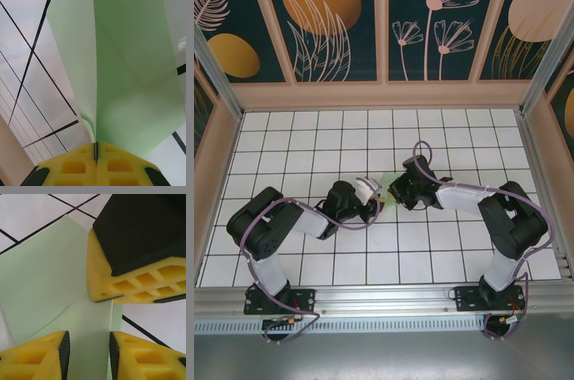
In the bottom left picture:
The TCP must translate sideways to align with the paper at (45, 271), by 43 mm left.
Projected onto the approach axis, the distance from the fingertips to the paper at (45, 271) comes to 85 mm.
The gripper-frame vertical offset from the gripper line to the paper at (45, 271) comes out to 1 mm up.
